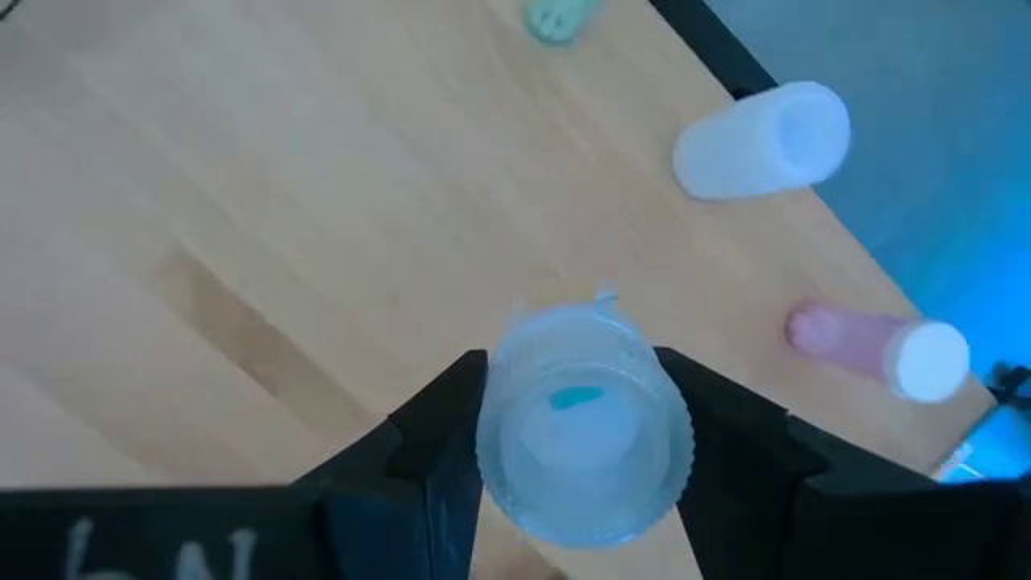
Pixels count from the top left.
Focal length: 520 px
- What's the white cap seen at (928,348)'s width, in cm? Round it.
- Approx. 3 centimeters
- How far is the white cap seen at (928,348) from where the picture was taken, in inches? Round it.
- Approx. 7 inches
